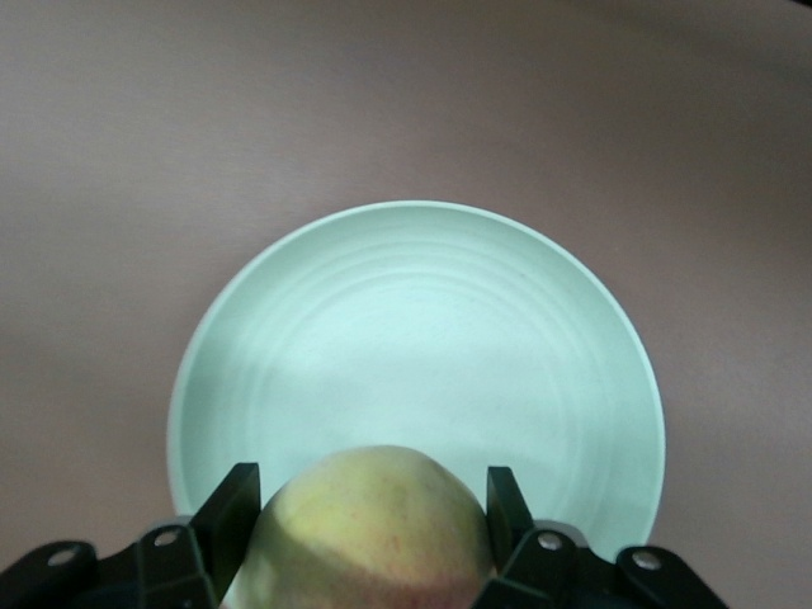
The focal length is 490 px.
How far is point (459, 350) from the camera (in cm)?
24.8
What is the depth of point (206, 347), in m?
0.234
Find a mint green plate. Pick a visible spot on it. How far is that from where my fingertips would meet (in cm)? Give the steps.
Where the fingertips would meet: pixel (376, 485), depth ~ 16.4 cm
Mint green plate: pixel (429, 326), depth ~ 24.8 cm
Ahead = object depth - fingertip depth = 24.8 - 16.4 = 8.4 cm
Right of the fingertips ~ 2.1 cm
Down from the fingertips ~ -5.0 cm
Total distance = sqrt(ahead**2 + right**2 + down**2) = sqrt(8.4**2 + 2.1**2 + (-5.0)**2) = 10.0 cm
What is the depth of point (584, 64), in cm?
25.0
